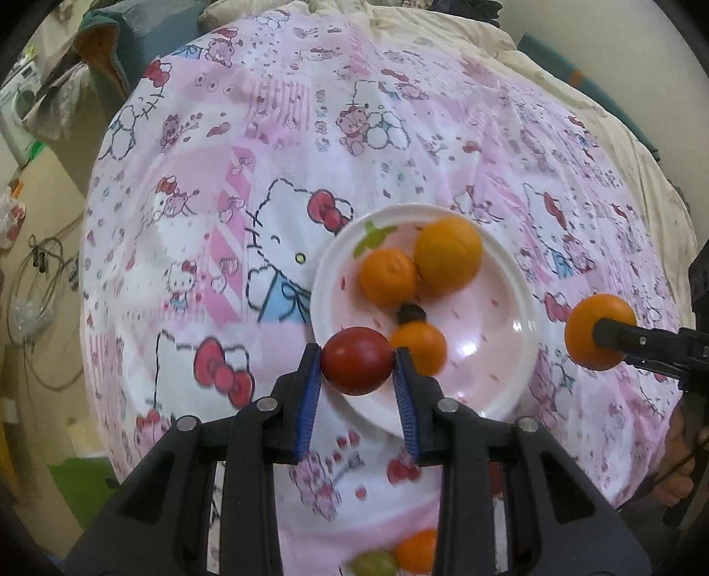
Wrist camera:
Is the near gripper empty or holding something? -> The near gripper is holding a round fruit.
I'm wondering how far the pink cartoon-cat cloth @ (222, 199) is from the held orange @ (581, 334). (in mm) -> 287 millimeters
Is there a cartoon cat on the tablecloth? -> Yes, a cartoon cat is printed on the tablecloth.
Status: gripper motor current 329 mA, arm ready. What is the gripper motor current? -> The gripper motor current is 329 mA.
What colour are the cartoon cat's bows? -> Red.
